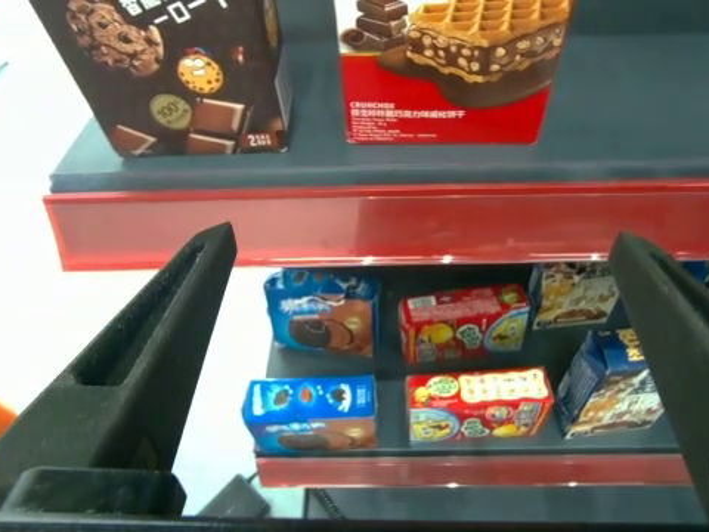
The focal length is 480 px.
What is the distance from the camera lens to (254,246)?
0.809 feet

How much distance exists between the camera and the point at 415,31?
0.655 ft

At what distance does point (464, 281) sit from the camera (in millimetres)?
591

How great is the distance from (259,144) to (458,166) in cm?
10.0

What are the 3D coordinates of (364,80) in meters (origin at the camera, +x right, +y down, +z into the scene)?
(0.005, -0.083, 0.217)

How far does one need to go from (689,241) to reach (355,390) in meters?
0.333

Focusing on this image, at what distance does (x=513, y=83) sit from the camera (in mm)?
215

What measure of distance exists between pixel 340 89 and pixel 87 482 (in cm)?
25.2

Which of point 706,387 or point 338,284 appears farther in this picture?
point 338,284

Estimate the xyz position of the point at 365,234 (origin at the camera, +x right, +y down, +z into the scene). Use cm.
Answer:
(0.6, -1.6, 23.9)

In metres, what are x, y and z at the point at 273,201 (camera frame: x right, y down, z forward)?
(-0.038, -0.031, 0.234)

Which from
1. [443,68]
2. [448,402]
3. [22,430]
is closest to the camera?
[22,430]

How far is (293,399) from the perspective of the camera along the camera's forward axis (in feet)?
1.587

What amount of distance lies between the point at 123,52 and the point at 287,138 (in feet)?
0.258

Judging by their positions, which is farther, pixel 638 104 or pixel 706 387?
pixel 638 104

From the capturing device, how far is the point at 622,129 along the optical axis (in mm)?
244

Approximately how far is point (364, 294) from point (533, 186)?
0.343 m

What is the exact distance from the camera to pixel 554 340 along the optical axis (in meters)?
0.582

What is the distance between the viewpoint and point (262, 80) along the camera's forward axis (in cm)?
22.0

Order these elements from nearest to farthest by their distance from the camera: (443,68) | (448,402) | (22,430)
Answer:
(22,430) → (443,68) → (448,402)

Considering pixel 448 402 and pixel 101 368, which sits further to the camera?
pixel 448 402

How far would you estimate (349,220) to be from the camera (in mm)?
236

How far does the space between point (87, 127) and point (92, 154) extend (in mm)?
20
